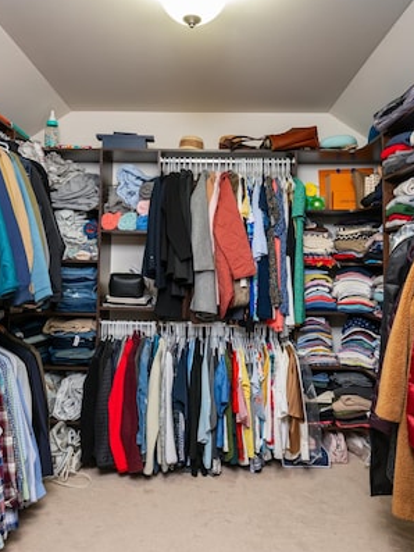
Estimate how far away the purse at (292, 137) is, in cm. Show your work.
Endpoints: (267, 141), (319, 136)
Real size ≈ 34.6 cm
Size in pixels = √((319 − 267)² + (141 − 136)²) = 52 px
Focal length ≈ 400 px
Distance = focal length × real size ÷ size in pixels = 400 × 34.6 ÷ 52 = 266.2 cm
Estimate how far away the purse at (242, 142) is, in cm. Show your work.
Endpoints: (218, 142), (265, 142)
Real size ≈ 31.9 cm
Size in pixels = 265 − 218 = 47 px
Distance = focal length × real size ÷ size in pixels = 400 × 31.9 ÷ 47 = 271.5 cm
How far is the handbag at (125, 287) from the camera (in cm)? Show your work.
Endpoints: (108, 286), (146, 286)
Real size ≈ 24.8 cm
Size in pixels = 146 − 108 = 38 px
Distance = focal length × real size ÷ size in pixels = 400 × 24.8 ÷ 38 = 261.1 cm
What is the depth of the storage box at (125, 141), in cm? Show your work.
Endpoints: (97, 139), (154, 139)
Real size ≈ 38.5 cm
Size in pixels = 154 − 97 = 57 px
Distance = focal length × real size ÷ size in pixels = 400 × 38.5 ÷ 57 = 270.2 cm
